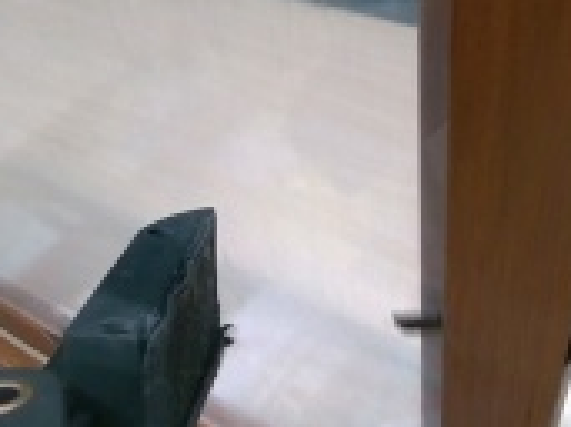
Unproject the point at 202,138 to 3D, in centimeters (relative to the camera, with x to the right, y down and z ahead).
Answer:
(-1.1, -1.0, 9.8)

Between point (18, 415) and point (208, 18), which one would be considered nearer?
point (18, 415)

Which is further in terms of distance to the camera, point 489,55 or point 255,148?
point 255,148

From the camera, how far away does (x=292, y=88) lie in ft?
0.269

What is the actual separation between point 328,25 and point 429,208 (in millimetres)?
23

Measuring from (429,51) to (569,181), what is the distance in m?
0.018

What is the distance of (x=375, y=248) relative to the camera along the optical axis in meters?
0.090

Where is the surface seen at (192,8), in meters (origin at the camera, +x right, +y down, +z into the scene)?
(-0.011, -0.024, 0.084)

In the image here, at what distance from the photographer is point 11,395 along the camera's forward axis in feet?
0.214

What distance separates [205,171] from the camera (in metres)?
0.103

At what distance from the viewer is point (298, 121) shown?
84 mm

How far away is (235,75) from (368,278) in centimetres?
3.1

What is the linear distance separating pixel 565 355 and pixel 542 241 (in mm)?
17

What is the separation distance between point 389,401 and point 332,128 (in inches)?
2.24

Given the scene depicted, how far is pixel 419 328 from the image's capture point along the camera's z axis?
0.094 m

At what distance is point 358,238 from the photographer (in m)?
0.091

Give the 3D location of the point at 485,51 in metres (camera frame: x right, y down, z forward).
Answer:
(0.017, -0.014, 0.061)

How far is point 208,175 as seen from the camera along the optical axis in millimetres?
103

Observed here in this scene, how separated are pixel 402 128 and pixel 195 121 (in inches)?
1.31

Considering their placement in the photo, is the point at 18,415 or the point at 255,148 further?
the point at 255,148

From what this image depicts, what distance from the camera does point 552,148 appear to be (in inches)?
2.51
